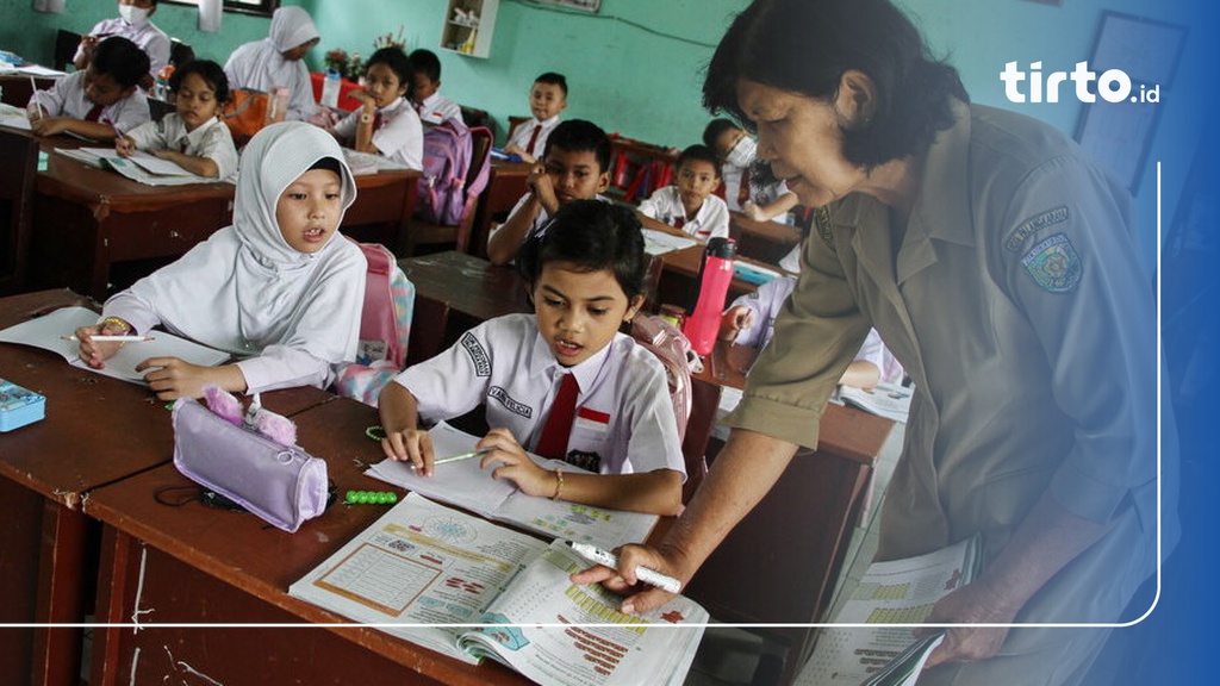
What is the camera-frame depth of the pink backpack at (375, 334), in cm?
175.6
